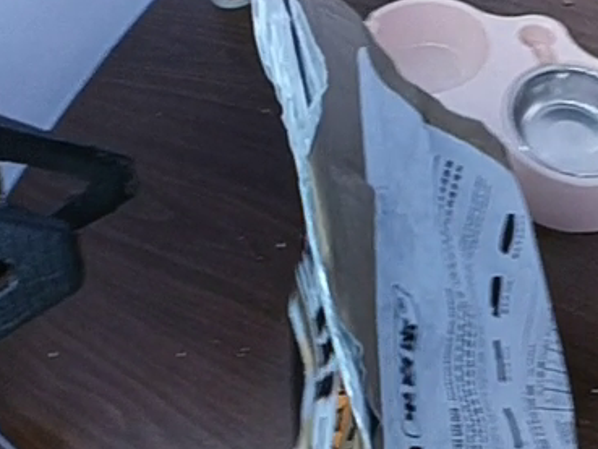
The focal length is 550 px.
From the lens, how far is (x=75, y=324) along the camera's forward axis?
1.623ft

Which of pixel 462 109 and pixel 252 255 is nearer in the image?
pixel 462 109

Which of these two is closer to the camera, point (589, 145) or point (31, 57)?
point (589, 145)

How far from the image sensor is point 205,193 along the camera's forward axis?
522 mm

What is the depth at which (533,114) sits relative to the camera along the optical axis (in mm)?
438

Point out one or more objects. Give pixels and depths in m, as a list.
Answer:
- pink double bowl (530, 106): 0.437 m

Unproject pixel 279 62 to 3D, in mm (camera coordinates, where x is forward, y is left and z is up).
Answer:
(129, 5, 39)

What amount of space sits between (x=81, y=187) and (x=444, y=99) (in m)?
0.386

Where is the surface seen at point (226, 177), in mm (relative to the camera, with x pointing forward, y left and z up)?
(523, 70, 45)

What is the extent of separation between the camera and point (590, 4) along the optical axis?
51.5 centimetres

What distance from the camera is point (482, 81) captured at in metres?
0.435

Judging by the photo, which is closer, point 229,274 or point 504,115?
point 504,115

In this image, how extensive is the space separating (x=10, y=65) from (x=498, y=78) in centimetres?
56.2

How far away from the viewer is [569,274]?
39.2cm

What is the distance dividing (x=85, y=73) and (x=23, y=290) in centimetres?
68.0

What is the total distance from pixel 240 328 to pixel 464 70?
1.034 ft

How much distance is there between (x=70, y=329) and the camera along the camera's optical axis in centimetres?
49.3

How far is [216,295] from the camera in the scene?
1.533 ft
